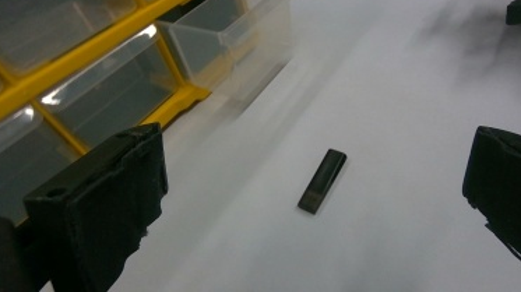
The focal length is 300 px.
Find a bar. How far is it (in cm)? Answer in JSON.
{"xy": [323, 180], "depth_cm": 25.4}
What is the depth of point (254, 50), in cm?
30.8
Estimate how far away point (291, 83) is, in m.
0.364
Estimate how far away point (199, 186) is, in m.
0.278
